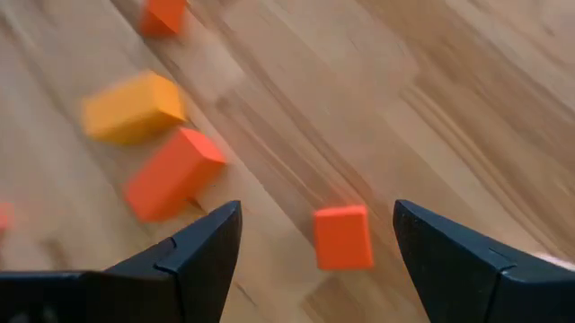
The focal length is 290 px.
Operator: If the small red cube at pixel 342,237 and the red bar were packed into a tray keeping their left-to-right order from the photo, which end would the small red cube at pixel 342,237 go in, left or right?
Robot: right
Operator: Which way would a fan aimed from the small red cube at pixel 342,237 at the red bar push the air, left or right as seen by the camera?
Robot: left
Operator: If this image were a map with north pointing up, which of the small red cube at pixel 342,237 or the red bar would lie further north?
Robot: the red bar
